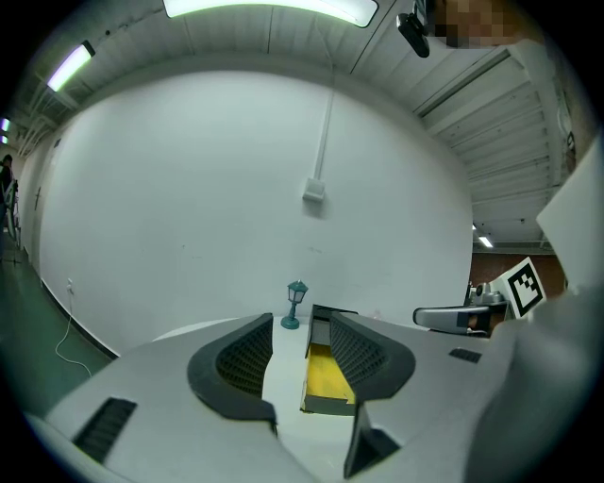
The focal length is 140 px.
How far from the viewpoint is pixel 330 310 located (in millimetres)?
555

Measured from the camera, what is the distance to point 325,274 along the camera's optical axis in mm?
650

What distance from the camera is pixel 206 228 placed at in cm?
54.1

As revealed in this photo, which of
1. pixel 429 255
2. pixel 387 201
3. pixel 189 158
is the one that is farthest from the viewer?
pixel 429 255

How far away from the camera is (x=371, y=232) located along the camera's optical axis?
0.708m

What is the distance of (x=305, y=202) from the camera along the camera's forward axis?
2.082ft

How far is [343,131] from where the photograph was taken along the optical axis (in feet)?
2.258

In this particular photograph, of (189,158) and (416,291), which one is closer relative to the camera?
(189,158)

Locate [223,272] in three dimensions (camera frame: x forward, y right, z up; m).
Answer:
(0.554, -0.337, -0.125)

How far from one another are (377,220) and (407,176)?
1.495 ft

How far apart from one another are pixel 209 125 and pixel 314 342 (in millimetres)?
1045

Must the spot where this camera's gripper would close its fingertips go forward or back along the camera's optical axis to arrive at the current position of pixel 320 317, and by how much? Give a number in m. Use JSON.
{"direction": "forward", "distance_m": 0.375}

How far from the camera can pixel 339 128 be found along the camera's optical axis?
2.244ft

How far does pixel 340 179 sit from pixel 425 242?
2.473ft

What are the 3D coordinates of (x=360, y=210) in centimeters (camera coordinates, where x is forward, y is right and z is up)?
(69.6, 30.5, 16.7)

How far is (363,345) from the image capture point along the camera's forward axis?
0.066 metres

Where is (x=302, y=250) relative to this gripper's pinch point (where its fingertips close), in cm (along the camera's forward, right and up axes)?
(51.9, -0.7, 1.9)

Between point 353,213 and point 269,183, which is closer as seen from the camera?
point 269,183

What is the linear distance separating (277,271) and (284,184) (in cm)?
39.1

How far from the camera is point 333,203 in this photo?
26.14 inches

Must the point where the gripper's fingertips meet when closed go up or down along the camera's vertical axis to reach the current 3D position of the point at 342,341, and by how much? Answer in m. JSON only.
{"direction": "down", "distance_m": 0.019}

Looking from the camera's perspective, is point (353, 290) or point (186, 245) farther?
point (353, 290)

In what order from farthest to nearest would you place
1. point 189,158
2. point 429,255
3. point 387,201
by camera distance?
point 429,255, point 387,201, point 189,158

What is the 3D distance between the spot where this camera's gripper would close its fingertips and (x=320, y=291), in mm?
567

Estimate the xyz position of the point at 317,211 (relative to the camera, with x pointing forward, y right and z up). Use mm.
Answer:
(646, 71, 145)

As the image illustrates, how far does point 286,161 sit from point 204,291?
70.3cm

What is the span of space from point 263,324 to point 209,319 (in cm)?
65.1
